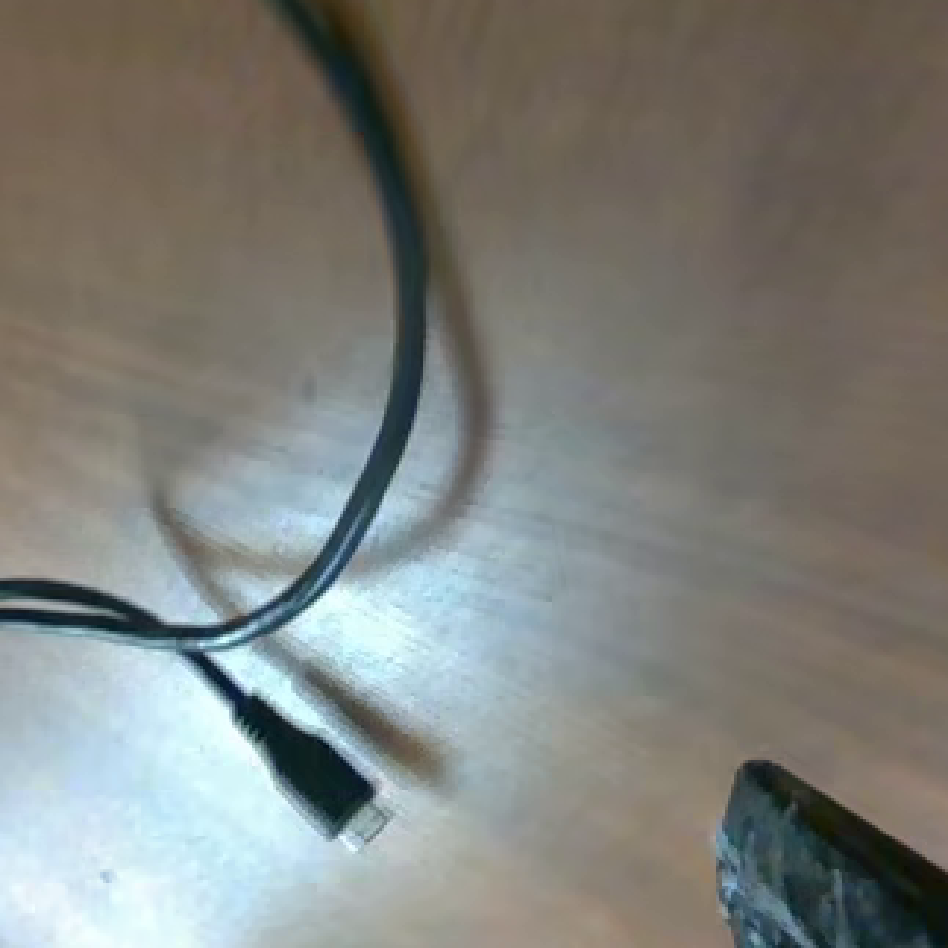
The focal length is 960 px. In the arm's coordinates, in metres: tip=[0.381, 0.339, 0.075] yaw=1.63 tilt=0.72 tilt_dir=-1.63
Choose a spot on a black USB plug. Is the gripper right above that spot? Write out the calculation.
Black USB plug: at (315, 776)
Going straight down, the gripper lands at: (690, 554)
Gap right in the picture ≈ -0.080 m
Gap up in the picture ≈ -0.082 m
Picture right, in the arm's axes = (cos(yaw), sin(yaw)) = (cos(1.63), sin(1.63)) = (-0.059, 0.998)
Picture up, in the arm's axes = (-sin(yaw), cos(yaw)) = (-0.998, -0.059)
Move = gap right * picture right + gap up * picture up = -0.080 * (-0.059, 0.998) + (-0.082) * (-0.998, -0.059) = (0.087, -0.075) m
Goal = tip + move = (0.381, 0.339) + (0.087, -0.075) = (0.468, 0.264) m
Distance to move = sqrt(0.087^2 + (-0.075)^2) = 0.115 m
Lined up (within 0.02 m)? 0.115 >= 0.02, so no
